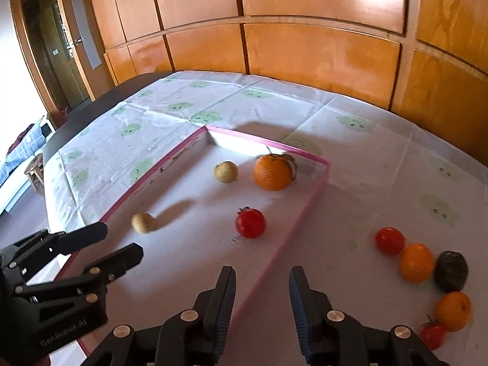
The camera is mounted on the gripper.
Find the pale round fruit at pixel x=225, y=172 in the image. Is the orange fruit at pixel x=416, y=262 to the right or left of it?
Right.

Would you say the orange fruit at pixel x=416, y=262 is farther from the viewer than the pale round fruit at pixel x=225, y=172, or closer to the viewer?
Closer.

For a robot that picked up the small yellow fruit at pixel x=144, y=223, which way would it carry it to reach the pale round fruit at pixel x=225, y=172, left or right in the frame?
Right.

